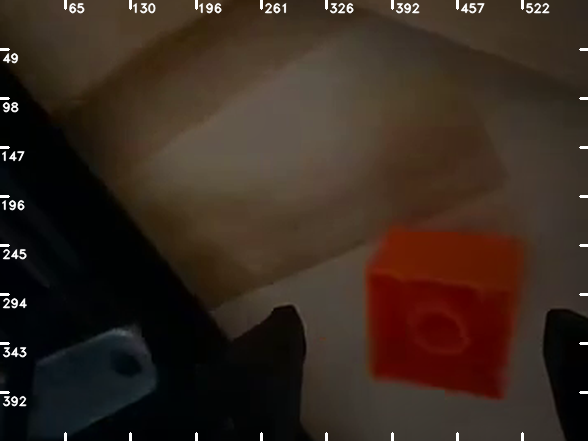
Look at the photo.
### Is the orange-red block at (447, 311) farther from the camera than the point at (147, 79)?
no

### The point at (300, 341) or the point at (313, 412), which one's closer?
the point at (300, 341)

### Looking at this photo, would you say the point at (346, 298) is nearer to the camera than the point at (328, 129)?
no

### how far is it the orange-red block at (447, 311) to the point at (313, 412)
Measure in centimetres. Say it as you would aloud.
nine centimetres

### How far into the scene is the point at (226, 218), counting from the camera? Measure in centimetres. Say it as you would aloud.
fifteen centimetres

